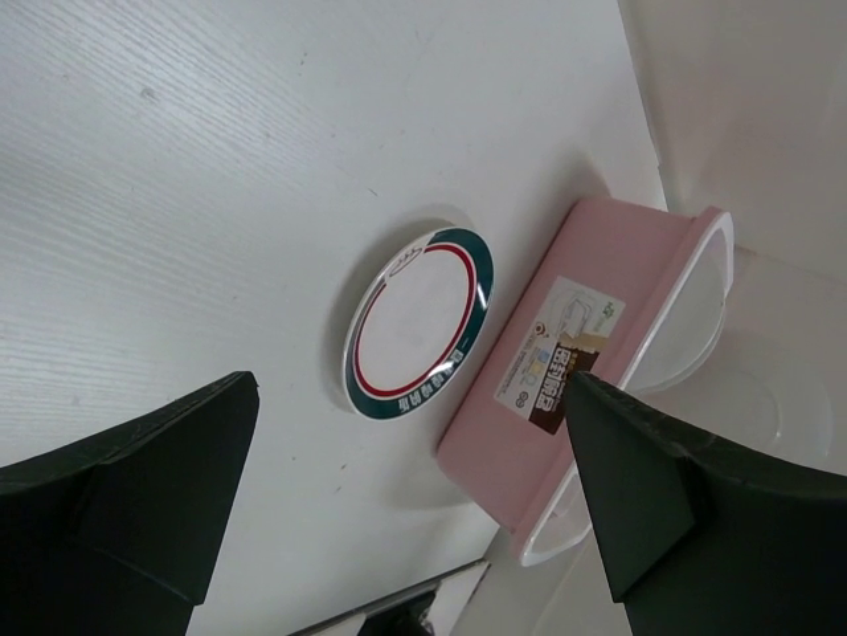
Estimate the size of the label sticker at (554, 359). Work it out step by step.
Real size: about 14.9 cm
Edge pixels: (524, 418), (592, 289)
Apparent size = sqrt((592 - 524)^2 + (418 - 289)^2) = 146 px
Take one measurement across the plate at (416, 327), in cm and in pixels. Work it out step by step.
Real size: about 17.2 cm
Edge pixels: (370, 416), (464, 229)
Apparent size = sqrt((464 - 370)^2 + (416 - 229)^2) = 209 px
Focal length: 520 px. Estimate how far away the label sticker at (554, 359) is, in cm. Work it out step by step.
Distance from the camera = focal length * real size / apparent size = 520 * 14.9 / 146 = 53.1 cm
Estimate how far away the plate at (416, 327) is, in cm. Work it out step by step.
Distance from the camera = focal length * real size / apparent size = 520 * 17.2 / 209 = 42.8 cm
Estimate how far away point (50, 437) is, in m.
0.255
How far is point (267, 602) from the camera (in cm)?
47.6
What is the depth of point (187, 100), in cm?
23.4
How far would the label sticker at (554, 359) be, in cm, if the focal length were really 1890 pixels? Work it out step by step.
Distance from the camera = focal length * real size / apparent size = 1890 * 14.9 / 146 = 192.9 cm
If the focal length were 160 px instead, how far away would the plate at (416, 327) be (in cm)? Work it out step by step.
Distance from the camera = focal length * real size / apparent size = 160 * 17.2 / 209 = 13.2 cm
